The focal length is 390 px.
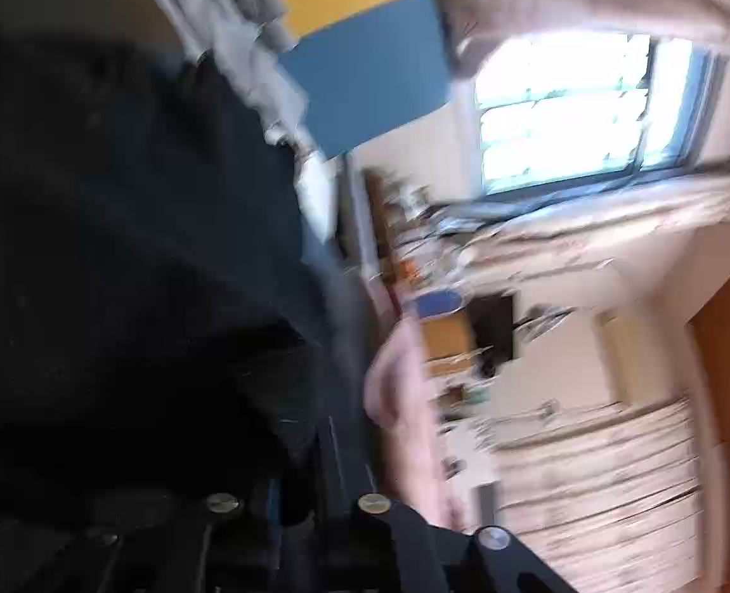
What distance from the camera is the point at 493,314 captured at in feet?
8.467

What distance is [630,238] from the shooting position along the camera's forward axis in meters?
1.642

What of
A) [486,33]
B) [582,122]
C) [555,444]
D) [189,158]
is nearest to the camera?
[189,158]

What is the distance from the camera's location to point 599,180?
1.642 m

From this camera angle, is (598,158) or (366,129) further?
(598,158)

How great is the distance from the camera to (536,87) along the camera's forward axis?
1.269m

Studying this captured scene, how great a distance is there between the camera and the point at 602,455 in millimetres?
2551

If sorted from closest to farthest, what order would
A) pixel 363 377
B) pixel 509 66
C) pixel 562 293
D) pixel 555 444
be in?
pixel 363 377, pixel 509 66, pixel 562 293, pixel 555 444

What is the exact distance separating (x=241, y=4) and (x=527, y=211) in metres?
1.503

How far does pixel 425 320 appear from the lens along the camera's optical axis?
233.9cm

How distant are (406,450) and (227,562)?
1.463 ft

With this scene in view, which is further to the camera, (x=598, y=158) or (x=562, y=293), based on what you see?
(x=562, y=293)

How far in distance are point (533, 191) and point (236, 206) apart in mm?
1813

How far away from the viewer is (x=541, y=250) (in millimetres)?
1686

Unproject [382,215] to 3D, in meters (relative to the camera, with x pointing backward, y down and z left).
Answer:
(-1.353, -0.282, -0.064)

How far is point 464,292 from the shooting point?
7.061ft

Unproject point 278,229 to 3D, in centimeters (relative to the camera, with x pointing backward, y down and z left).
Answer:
(-28.3, -5.0, 6.3)

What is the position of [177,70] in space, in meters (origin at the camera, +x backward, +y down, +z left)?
(-0.196, -0.147, 0.111)

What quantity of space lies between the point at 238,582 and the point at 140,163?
0.157 m

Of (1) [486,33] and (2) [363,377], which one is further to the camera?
(1) [486,33]

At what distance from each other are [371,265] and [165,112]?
28.27 inches

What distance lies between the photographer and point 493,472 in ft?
8.936

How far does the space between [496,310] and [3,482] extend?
2.680 m
